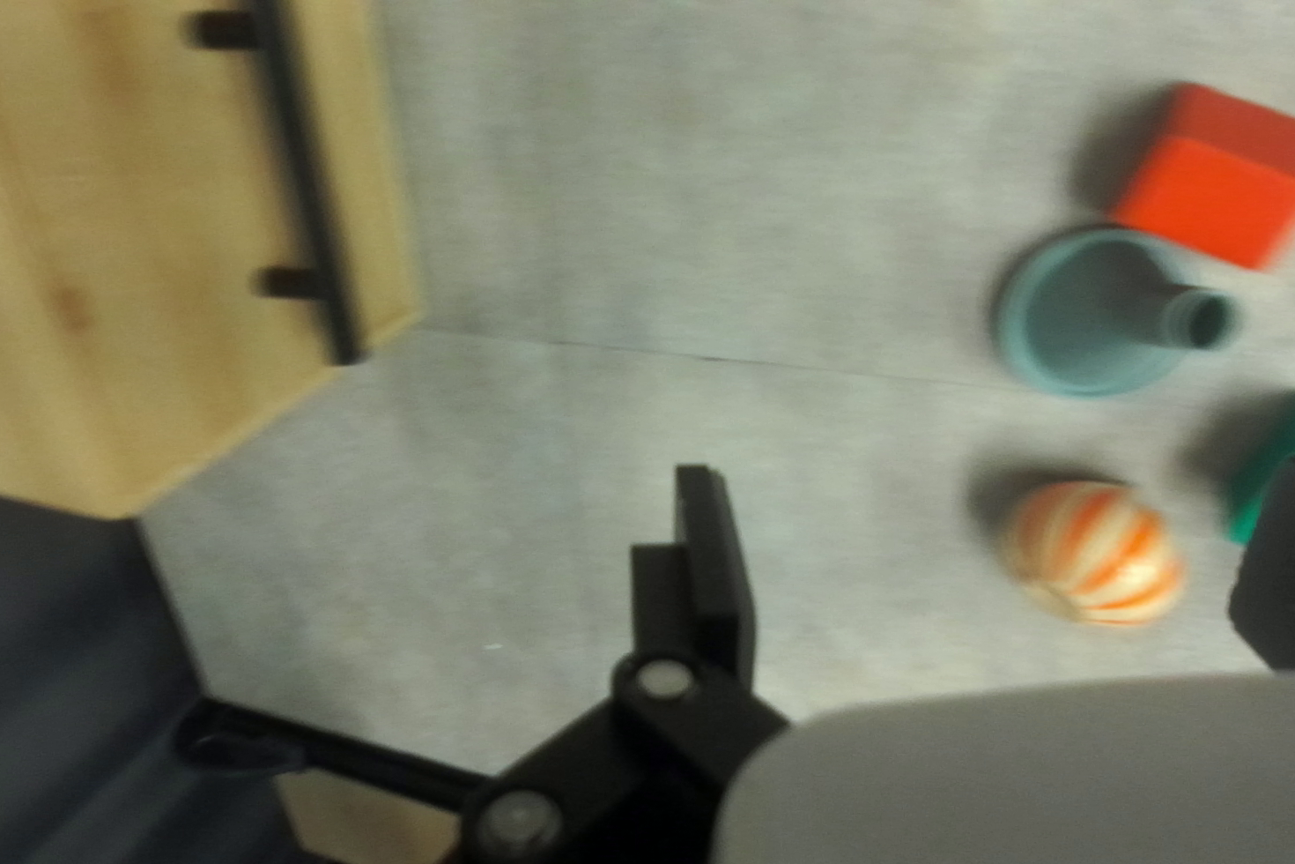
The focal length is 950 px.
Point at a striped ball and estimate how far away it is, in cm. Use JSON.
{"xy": [1098, 554], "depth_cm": 29.2}
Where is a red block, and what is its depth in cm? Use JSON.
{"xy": [1227, 178], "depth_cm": 24.0}
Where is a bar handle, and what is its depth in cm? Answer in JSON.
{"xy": [305, 178], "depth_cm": 28.6}
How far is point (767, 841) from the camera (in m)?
0.07
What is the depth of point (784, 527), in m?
0.39
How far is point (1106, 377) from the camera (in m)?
0.30
